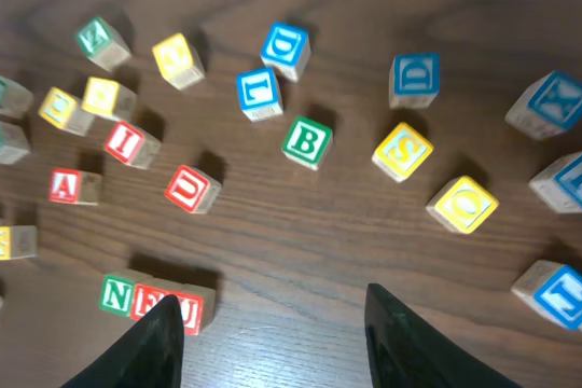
Which side of the yellow cube @ (404, 149) is the inner side, facing the green block @ (308, 138), in the image, right or left?
left
If a vertical line swept across the image from left to right, which would it hit last: the yellow cube @ (404, 149) or the yellow-topped cube @ (175, 53)?
the yellow cube
To spot the red-lettered wooden cube @ (192, 192) near the beginning of an edge-to-edge sweep of the photo, should the sweep begin at the right or left edge?
left
Which has fewer pixel columns between it and the image's right edge: the yellow-topped cube @ (175, 53) or the green block @ (308, 138)?
the green block
Which way should the gripper move sideways to back away from the red-lettered wooden cube @ (192, 192), right or left, from the camera's view?
right
